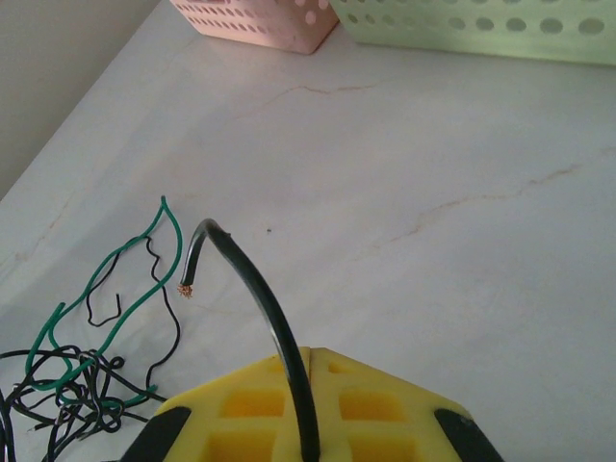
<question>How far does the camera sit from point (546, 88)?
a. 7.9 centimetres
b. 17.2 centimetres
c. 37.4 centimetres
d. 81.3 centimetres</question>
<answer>b</answer>
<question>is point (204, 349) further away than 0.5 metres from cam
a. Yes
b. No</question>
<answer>b</answer>
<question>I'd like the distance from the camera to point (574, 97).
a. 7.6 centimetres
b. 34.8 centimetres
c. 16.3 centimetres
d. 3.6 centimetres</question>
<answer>c</answer>
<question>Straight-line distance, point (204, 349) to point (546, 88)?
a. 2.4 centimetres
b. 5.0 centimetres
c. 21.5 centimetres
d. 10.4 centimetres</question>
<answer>c</answer>
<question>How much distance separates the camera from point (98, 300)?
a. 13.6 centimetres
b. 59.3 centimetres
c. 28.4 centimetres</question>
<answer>c</answer>
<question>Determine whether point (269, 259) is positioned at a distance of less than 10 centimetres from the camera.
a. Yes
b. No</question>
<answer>b</answer>
